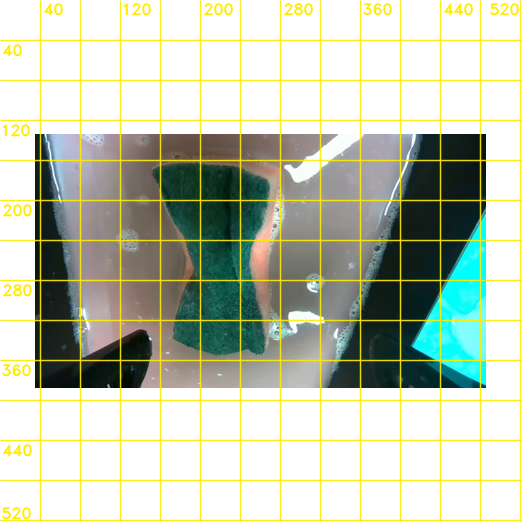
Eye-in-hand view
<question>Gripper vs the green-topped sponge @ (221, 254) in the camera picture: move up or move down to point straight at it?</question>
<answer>Head up to aim at the green-topped sponge @ (221, 254).</answer>
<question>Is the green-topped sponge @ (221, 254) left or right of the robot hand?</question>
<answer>Looks like left.</answer>
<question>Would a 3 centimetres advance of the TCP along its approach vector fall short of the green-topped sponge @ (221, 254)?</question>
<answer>No.</answer>
